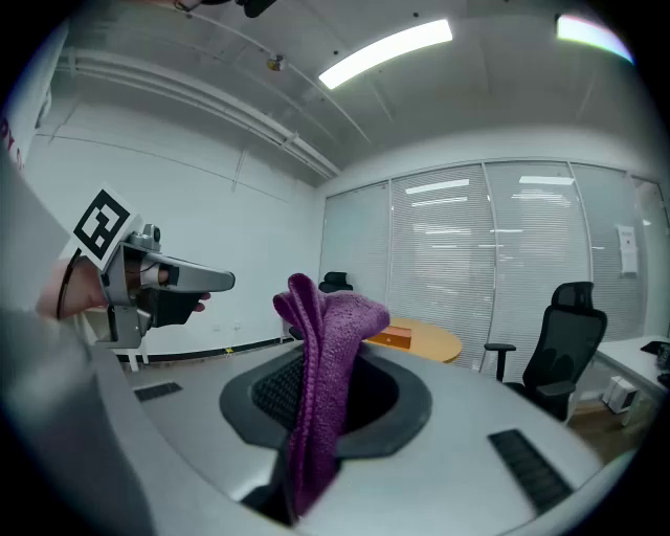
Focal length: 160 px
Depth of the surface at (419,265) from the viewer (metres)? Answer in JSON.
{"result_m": 1.59}
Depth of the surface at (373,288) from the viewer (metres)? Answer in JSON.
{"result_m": 1.93}
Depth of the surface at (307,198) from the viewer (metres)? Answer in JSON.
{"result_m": 2.57}
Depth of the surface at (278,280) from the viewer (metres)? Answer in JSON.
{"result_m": 2.21}
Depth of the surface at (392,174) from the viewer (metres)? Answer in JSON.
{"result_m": 1.89}
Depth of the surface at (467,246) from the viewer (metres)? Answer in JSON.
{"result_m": 1.29}
